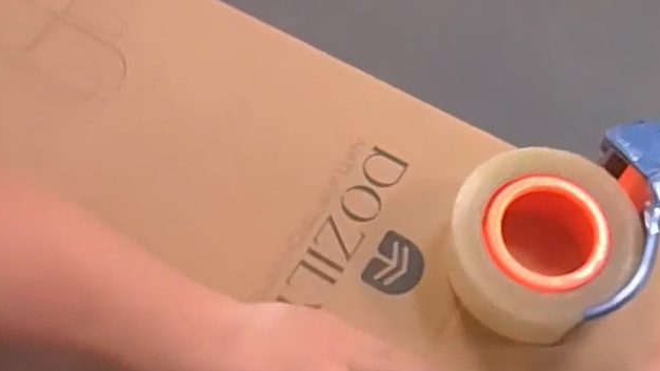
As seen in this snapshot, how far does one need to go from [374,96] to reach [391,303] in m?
0.158

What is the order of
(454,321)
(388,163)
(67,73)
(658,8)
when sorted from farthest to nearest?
(658,8), (67,73), (388,163), (454,321)

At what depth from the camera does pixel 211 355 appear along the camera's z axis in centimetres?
38.8

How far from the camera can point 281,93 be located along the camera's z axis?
1.710 feet

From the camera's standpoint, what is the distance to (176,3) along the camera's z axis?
0.555 m

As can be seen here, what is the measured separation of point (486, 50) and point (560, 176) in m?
0.448

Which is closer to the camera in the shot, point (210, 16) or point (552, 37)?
point (210, 16)

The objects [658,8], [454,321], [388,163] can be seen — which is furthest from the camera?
[658,8]

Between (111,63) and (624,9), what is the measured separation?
0.583 m

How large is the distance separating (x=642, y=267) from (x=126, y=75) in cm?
39.7

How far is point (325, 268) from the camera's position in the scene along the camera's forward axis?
1.512 ft

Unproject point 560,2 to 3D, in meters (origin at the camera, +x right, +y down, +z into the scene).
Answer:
(0.274, -0.217, 0.765)

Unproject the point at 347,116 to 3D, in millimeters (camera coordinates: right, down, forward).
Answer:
(14, -53, 502)

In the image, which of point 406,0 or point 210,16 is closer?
point 210,16

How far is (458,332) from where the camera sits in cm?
43.3

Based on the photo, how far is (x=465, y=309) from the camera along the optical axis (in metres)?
0.436

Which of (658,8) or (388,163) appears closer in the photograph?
(388,163)

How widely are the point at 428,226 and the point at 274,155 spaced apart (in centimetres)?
12.8

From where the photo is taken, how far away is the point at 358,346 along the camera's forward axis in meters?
0.408

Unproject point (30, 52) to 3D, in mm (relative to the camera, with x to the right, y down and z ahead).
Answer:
(-235, -105, 526)

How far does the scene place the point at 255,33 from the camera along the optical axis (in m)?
0.542

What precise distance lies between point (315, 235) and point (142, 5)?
0.830 ft

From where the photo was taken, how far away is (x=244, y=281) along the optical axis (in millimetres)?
462
